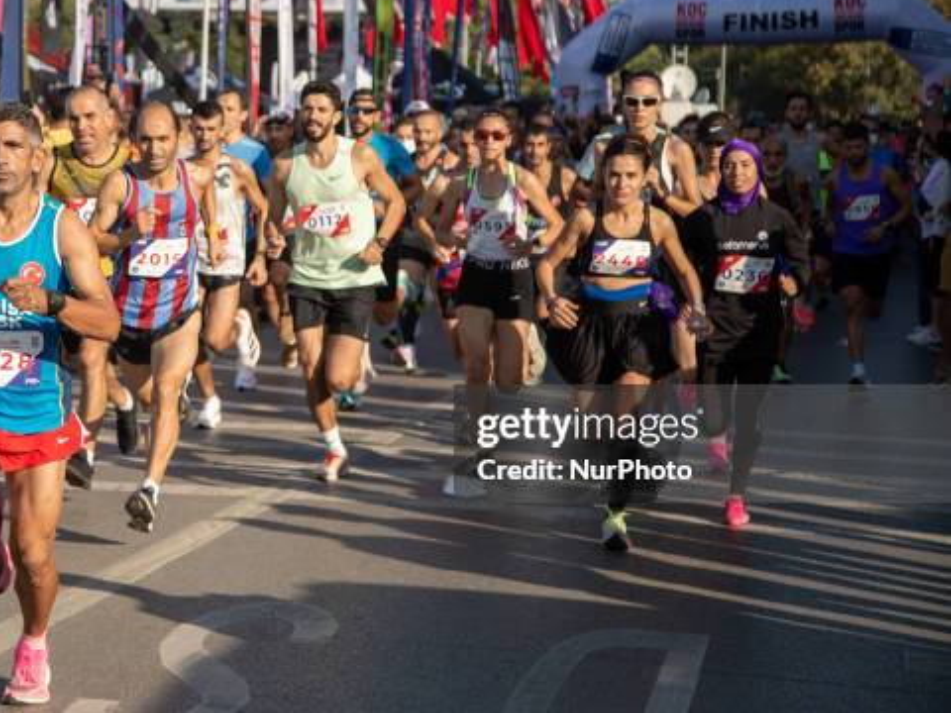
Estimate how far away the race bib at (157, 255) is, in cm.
947.7
